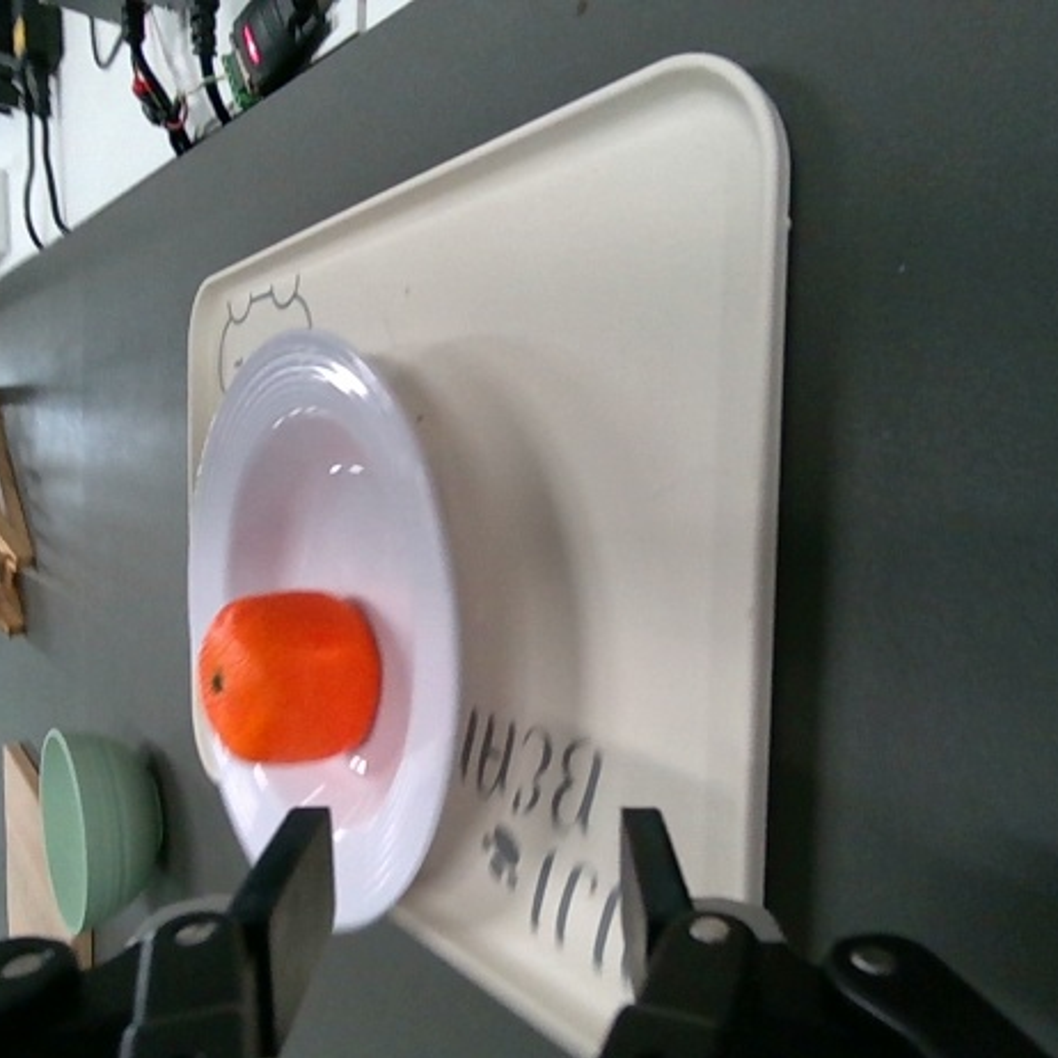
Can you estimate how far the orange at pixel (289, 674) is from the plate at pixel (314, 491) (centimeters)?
9.6 centimetres.
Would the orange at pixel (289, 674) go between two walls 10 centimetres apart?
Yes.
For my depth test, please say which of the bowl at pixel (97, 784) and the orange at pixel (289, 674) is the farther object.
The bowl.
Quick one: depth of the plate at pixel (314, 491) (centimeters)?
38.1 centimetres.
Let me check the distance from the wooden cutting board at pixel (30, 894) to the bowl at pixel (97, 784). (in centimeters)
46.8 centimetres.
